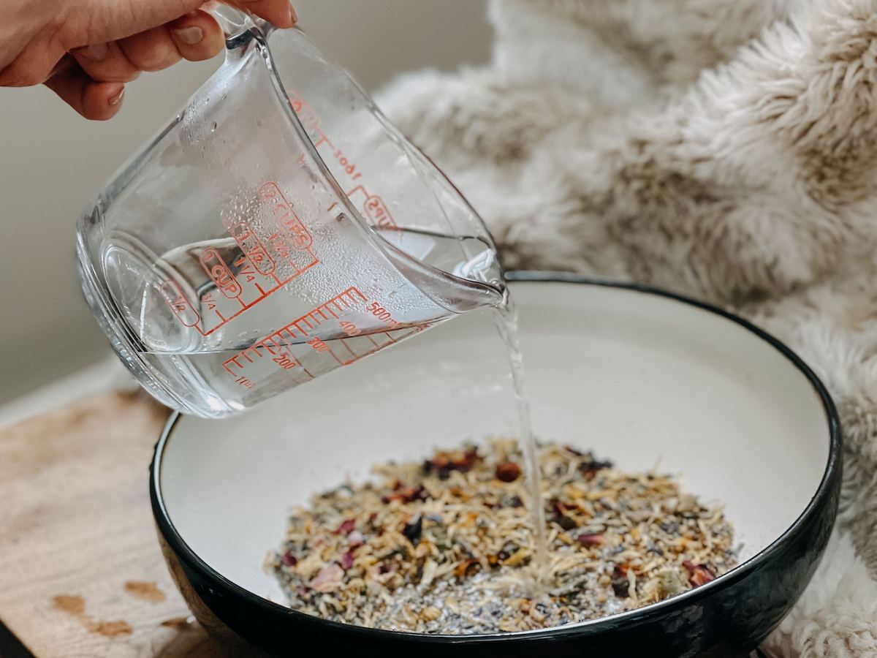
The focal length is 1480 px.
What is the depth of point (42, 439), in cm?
63.8
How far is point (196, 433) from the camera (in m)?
0.54
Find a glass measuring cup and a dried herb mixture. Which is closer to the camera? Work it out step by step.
Glass measuring cup: at (273, 235), depth ≈ 43.9 cm
Dried herb mixture: at (487, 542), depth ≈ 53.7 cm
Compare the depths: 43.9 < 53.7
Closer to the camera: glass measuring cup
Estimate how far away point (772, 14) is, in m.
0.59
